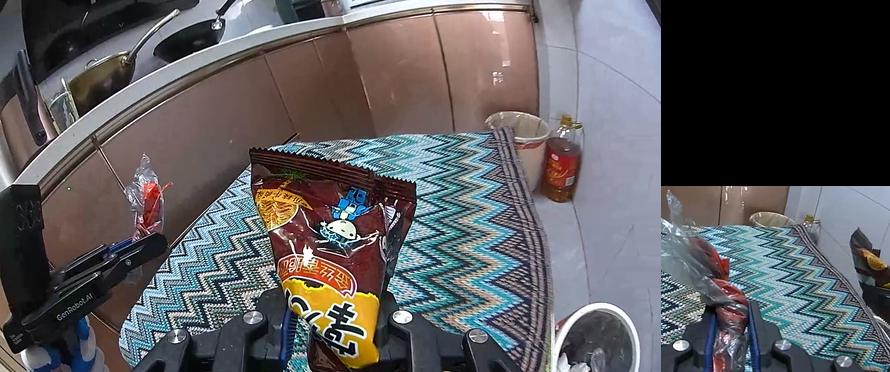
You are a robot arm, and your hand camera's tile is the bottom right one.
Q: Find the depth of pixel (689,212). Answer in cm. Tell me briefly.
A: From where the picture was taken, pixel (689,212) is about 119.9 centimetres away.
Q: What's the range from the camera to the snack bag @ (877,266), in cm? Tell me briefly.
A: From the lens, the snack bag @ (877,266) is about 17.9 centimetres away.
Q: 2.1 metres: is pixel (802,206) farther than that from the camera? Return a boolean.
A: false
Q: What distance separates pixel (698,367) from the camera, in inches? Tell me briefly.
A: The distance from the camera to pixel (698,367) is 2.7 inches.
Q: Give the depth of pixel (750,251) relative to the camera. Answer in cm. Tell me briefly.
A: The camera is separated from pixel (750,251) by 46.8 centimetres.
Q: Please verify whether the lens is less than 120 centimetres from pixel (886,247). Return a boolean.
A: true
